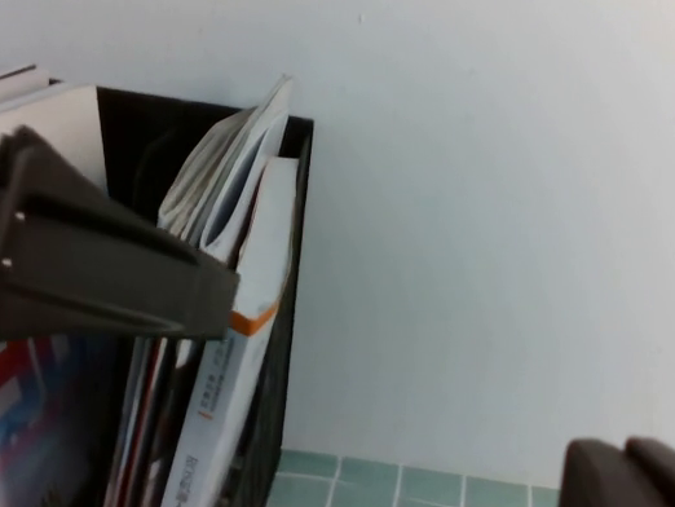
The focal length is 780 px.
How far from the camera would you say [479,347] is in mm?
544

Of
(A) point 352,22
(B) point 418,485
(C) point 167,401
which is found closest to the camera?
(C) point 167,401

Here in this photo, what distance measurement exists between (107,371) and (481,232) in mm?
258

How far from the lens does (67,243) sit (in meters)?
0.203

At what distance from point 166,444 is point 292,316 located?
226 millimetres

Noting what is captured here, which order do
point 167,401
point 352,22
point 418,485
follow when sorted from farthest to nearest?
point 418,485 > point 352,22 > point 167,401

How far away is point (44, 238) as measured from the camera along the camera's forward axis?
199 millimetres

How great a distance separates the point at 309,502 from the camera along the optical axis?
0.547 metres

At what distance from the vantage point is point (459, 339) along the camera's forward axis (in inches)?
21.41

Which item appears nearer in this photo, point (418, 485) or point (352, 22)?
point (352, 22)

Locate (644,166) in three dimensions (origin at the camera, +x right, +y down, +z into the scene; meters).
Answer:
(0.183, -0.052, 0.482)

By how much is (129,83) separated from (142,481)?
276 mm

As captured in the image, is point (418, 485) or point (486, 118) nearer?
point (486, 118)

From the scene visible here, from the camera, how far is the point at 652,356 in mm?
530

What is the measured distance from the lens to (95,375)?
0.481 m

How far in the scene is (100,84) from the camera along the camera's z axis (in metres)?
0.509

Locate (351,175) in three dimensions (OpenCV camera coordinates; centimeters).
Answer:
(0.9, -5.1, 50.8)

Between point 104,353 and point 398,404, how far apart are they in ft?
0.703

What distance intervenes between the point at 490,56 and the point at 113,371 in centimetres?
30.3

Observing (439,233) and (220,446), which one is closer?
(220,446)

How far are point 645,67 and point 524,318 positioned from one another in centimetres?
17.3

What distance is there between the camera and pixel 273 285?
328 millimetres

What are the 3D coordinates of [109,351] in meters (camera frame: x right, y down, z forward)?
(-0.147, 0.063, 0.497)
